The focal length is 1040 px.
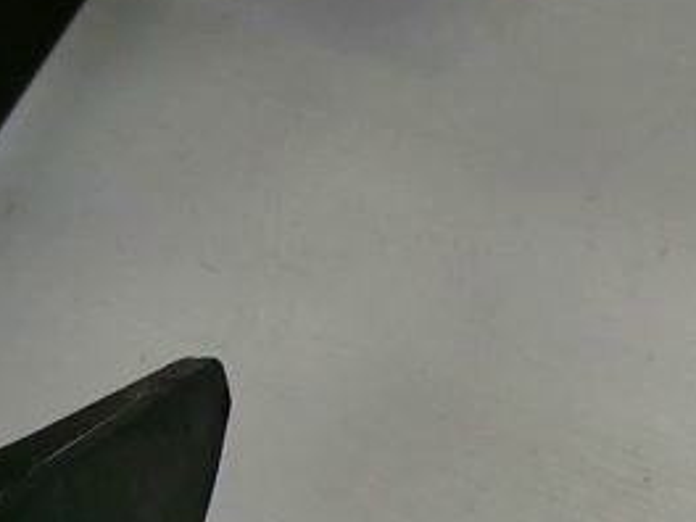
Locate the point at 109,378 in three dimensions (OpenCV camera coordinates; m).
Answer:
(-0.099, 0.050, 0.463)

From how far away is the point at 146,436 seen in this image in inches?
5.02

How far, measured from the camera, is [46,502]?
0.10 metres

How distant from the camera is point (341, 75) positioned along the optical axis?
1.639ft

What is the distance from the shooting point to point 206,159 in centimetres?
49.7

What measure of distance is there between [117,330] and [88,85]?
13.2cm

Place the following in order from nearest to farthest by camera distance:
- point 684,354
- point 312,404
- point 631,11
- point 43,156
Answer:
point 684,354, point 312,404, point 631,11, point 43,156

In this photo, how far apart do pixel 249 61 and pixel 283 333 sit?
142 mm

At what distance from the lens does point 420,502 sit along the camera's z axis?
1.342 ft

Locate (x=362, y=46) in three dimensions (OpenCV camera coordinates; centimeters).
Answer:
(0.8, -10.3, 50.3)

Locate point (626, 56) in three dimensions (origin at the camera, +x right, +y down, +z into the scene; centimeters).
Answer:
(12.9, -9.6, 46.8)

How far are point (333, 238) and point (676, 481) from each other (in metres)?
0.18

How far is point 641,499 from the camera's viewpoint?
38.8cm

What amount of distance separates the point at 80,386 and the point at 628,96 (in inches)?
10.71

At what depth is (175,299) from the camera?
0.47 meters

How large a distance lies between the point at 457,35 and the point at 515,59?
1.25 inches

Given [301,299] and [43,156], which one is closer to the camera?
[301,299]

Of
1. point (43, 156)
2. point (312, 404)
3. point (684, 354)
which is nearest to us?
point (684, 354)

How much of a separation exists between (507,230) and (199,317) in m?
0.14

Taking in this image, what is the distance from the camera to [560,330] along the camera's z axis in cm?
42.3

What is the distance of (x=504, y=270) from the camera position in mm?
440

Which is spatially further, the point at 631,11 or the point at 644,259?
the point at 631,11

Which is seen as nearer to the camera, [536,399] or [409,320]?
[536,399]
